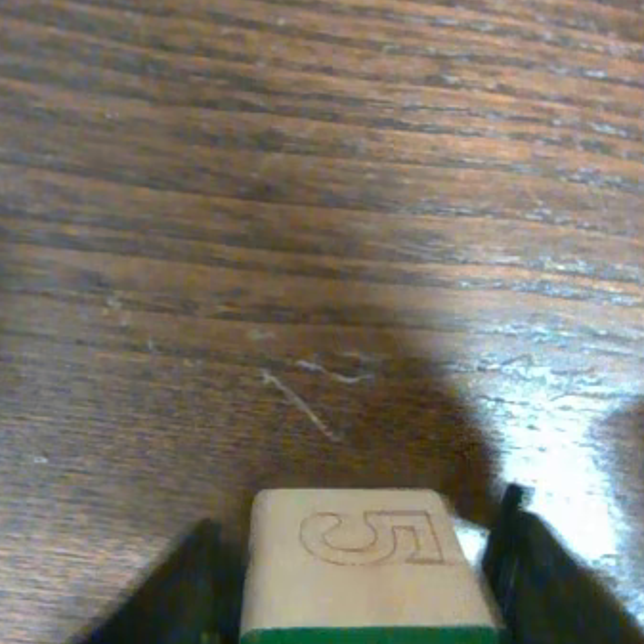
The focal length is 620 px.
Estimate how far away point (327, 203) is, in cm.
9.1
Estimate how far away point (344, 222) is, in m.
0.09
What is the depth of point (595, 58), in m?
0.09
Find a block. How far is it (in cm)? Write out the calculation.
Pixel: (364, 593)
Endpoints: (247, 580), (482, 580)
Size in the image = 482 − 247 = 235 px
Real size ≈ 3.0 cm
Depth = focal length × real size / size in the image = 620 × 3.0 / 235 = 7.9 cm
